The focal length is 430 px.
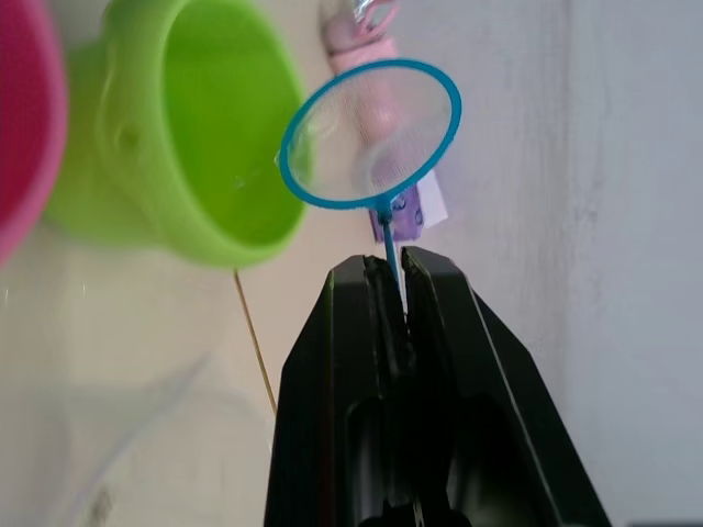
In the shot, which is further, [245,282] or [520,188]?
[520,188]

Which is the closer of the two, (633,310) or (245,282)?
(245,282)

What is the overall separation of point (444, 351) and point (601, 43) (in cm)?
64.7

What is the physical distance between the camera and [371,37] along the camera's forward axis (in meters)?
0.49

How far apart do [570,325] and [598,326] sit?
0.04 metres

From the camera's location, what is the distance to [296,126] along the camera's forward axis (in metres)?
0.17

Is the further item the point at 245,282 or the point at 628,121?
the point at 628,121

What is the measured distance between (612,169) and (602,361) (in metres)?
0.34

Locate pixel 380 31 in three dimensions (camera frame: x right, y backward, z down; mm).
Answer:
(34, -493, -265)

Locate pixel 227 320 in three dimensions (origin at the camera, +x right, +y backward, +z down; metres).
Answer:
(-0.081, -0.281, 0.039)

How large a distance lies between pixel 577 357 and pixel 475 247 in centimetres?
27.0

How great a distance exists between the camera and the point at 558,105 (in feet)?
1.95

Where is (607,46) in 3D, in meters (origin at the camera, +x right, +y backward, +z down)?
(0.331, -0.548, -0.276)

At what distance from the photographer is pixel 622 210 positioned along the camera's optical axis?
625mm

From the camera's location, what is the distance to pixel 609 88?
1.858 ft

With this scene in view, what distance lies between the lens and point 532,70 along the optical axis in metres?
0.58

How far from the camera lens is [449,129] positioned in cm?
16.6

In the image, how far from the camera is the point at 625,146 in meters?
0.59

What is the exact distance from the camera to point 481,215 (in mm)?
690

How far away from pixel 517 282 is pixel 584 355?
17.9cm

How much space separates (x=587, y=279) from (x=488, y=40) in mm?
396
